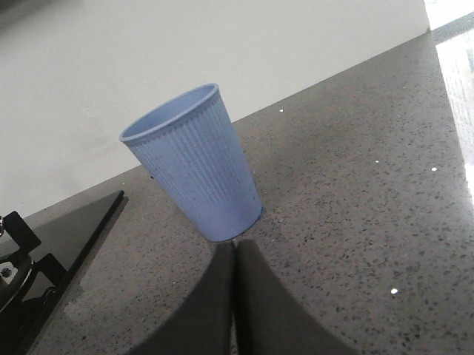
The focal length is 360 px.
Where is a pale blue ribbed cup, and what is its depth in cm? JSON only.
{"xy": [185, 142], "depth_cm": 23.6}
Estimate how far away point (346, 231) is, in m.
0.230
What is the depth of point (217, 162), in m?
0.250
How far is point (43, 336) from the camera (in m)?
0.289
